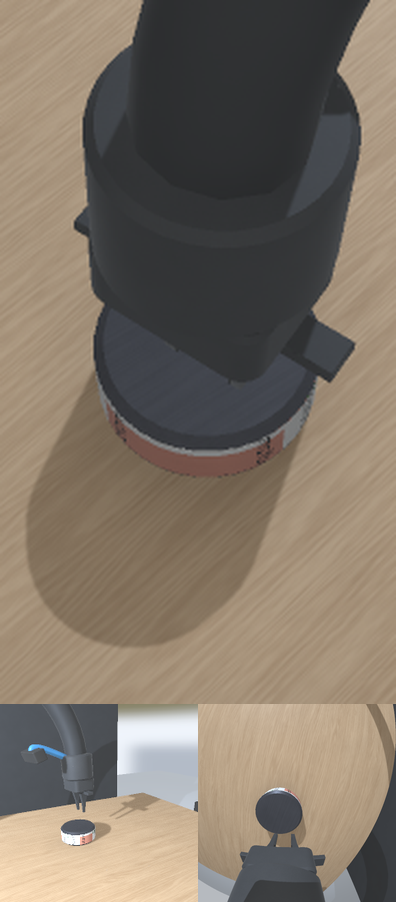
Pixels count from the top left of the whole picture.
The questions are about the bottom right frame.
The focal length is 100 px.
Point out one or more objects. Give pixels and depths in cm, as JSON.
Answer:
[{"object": "can", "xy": [279, 811], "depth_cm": 17.2}]

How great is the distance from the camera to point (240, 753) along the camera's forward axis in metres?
0.168

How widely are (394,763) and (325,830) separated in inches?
21.53

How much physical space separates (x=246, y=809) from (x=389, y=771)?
1.214 feet

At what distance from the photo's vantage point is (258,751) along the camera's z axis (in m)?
0.169

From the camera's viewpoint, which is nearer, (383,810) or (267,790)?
(267,790)

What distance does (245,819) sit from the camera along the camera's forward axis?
21.4 centimetres

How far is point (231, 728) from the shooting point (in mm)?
146

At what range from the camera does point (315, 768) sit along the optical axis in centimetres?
18.5

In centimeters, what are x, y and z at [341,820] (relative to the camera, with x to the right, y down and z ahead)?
(10.4, 4.0, 22.2)

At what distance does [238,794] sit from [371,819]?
0.337m

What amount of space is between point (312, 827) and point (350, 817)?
0.095m

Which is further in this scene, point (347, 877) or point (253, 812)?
point (347, 877)

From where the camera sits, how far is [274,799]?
165mm

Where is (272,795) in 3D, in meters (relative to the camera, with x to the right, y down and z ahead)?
(-0.040, -0.012, 0.163)

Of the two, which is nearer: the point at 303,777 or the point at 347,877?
the point at 303,777

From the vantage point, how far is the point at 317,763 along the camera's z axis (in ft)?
0.596

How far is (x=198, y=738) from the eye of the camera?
0.139m
